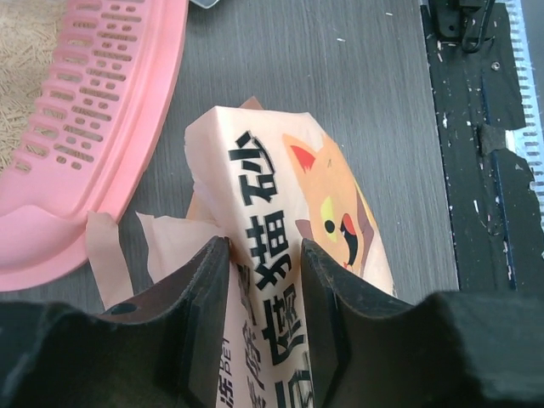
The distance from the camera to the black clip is 35 cm.
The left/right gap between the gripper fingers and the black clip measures 21 cm to the right.
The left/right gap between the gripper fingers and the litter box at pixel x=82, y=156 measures 11 cm to the left.
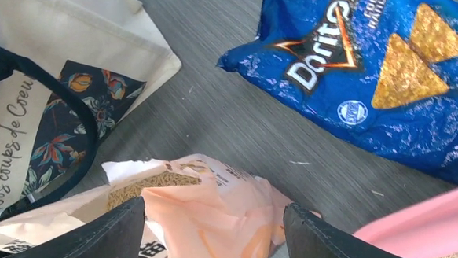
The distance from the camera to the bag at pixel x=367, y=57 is 33 cm.
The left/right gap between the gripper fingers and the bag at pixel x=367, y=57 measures 16 cm to the right.
